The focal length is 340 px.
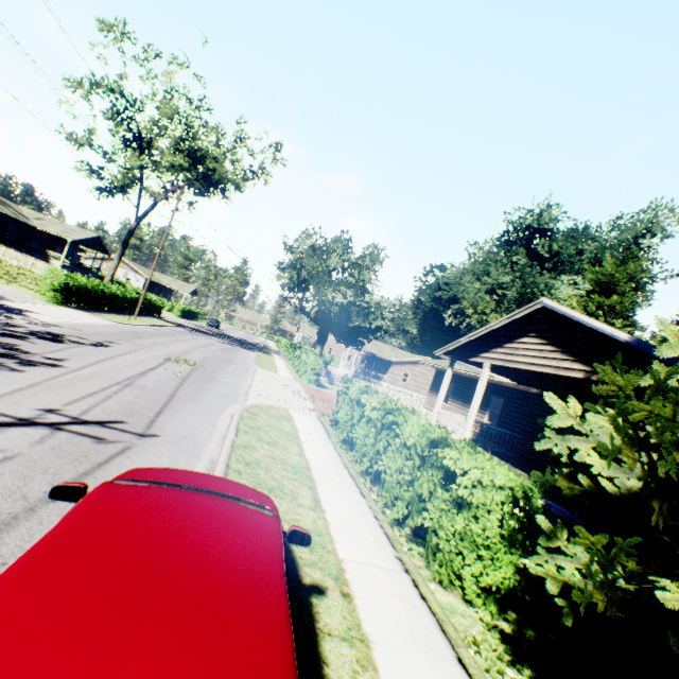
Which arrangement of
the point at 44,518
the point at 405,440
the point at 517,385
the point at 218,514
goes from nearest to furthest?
the point at 218,514, the point at 44,518, the point at 405,440, the point at 517,385

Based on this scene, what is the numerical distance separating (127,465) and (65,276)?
2125 cm

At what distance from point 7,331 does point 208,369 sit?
7.56m

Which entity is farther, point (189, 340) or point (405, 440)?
point (189, 340)

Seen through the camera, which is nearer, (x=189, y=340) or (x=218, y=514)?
(x=218, y=514)

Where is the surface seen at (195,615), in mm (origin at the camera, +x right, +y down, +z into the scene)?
(-652, 1253, 1539)

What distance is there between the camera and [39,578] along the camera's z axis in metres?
1.50

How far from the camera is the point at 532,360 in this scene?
11.1 meters

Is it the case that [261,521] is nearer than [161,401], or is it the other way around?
[261,521]

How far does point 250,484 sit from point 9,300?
19.3 meters

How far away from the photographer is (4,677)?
1.14m

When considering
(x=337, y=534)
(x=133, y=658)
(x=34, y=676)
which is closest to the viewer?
(x=34, y=676)

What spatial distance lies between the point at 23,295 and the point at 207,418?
1881 cm

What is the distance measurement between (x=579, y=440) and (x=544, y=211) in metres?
62.9

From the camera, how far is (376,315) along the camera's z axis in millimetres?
30281

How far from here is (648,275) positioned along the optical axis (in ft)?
142

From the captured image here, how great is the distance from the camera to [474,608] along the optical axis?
16.8 ft

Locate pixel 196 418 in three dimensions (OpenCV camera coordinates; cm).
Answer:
(-393, 218, 936)

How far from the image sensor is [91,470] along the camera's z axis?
528 centimetres

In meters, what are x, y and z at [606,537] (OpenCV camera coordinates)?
(2.16, 1.60, 2.75)

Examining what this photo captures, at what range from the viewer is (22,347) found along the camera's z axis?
1033 cm

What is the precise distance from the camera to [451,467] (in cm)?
555

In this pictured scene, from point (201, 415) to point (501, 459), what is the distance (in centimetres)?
1181
